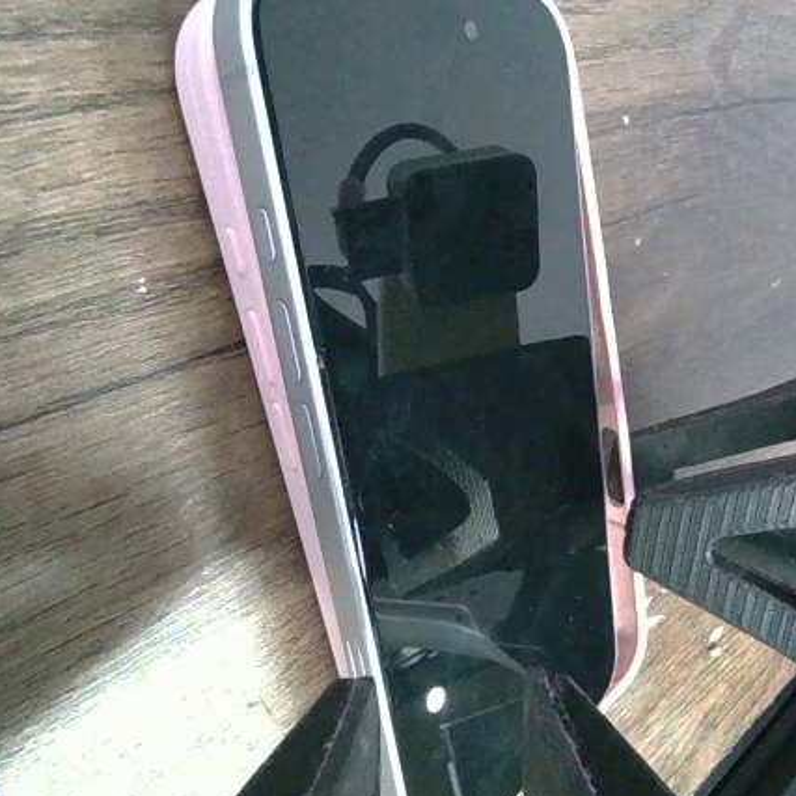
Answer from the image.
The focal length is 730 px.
For the jaws to reach the pink case at (198,75), they need to travel 3.4 centimetres left, 7.7 centimetres up and 3.6 centimetres forward.
For the jaws to reach the phone at (425,312), they need to travel 0.4 centimetres left, 4.3 centimetres up and 4.3 centimetres forward.
